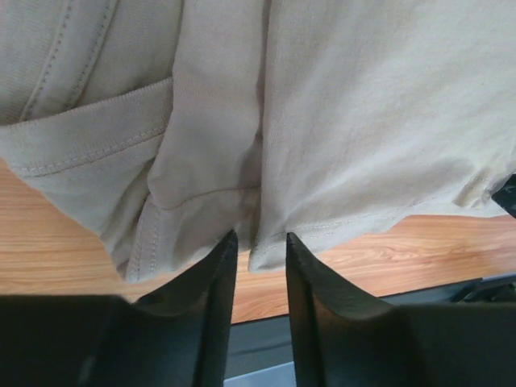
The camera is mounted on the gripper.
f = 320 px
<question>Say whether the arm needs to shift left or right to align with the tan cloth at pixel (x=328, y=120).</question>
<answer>right</answer>
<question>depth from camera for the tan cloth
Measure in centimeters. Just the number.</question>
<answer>12.5</answer>
